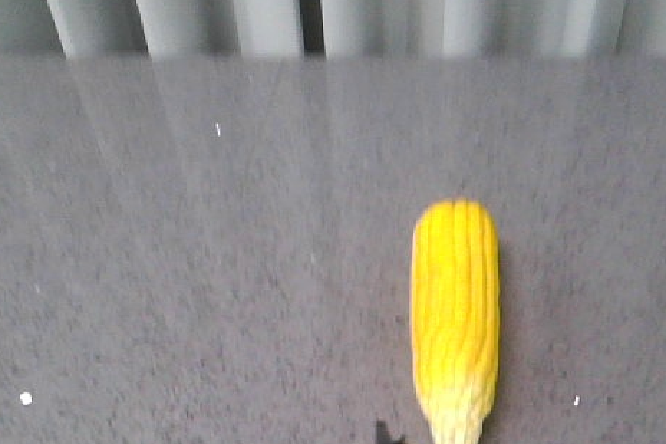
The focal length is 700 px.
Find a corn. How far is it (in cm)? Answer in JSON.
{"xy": [454, 246], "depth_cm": 40.4}
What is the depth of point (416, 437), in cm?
36.7
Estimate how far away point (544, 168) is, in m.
0.539
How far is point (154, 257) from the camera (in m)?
0.475
